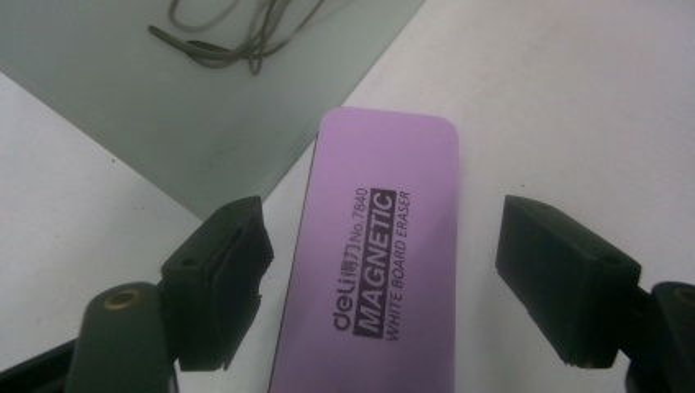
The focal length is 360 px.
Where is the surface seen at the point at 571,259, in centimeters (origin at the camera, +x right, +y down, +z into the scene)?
(4.6, 1.3, 7.2)

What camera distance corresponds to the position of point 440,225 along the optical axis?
0.376ft

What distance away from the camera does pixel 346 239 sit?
11.2cm

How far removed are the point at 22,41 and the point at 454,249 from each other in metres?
0.119

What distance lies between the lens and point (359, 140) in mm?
126

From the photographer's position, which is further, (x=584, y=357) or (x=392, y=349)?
(x=392, y=349)

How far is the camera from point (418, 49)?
0.579 ft

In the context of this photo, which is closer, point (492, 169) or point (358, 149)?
point (358, 149)

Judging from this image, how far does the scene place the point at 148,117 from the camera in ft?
0.325

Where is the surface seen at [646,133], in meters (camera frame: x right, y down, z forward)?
(0.136, -0.029, 0.160)

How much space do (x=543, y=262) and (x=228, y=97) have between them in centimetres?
10.3

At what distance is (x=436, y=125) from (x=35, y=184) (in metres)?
0.166

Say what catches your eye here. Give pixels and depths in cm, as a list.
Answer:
- eraser (369,254): 11.0 cm

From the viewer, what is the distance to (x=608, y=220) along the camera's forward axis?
5.72 inches

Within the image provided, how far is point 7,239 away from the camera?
139 millimetres

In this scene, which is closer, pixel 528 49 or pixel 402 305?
pixel 402 305

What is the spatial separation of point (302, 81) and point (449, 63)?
78mm

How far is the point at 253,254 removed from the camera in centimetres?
8.5
